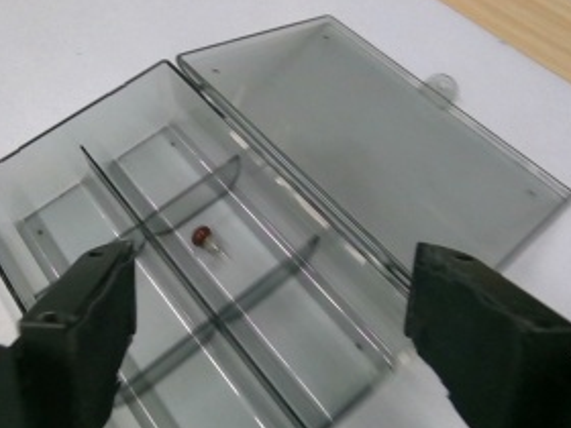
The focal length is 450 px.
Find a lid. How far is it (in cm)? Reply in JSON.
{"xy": [417, 178], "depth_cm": 24.0}
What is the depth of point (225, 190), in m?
0.240
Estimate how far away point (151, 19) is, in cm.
31.1
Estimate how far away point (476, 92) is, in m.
0.260
